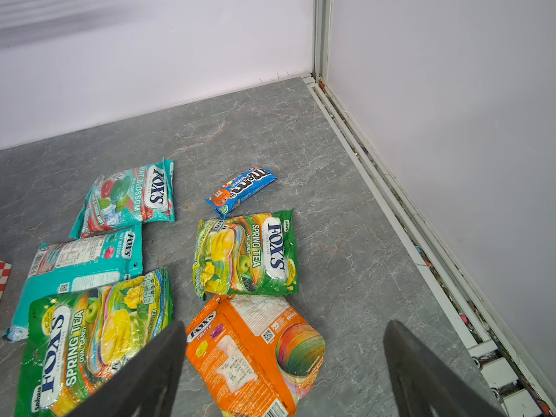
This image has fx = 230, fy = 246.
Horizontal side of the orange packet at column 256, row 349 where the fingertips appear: right
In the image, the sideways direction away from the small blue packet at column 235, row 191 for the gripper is right.
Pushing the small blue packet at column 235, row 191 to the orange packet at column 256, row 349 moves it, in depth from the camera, closer
